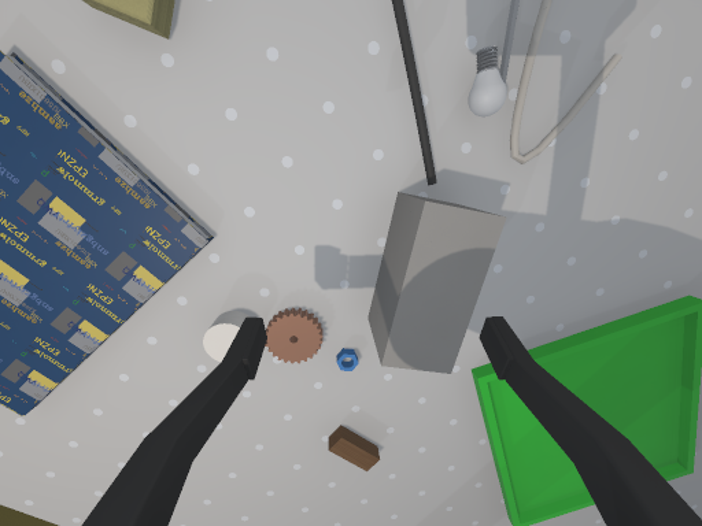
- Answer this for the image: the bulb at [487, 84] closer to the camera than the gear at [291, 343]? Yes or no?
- yes
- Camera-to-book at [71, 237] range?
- around 18.7 centimetres
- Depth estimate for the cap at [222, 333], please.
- around 20.7 centimetres
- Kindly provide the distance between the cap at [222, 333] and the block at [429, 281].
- around 14.9 centimetres
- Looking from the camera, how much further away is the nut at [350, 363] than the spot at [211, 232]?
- around 3.9 centimetres
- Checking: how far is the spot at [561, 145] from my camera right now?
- around 20.5 centimetres
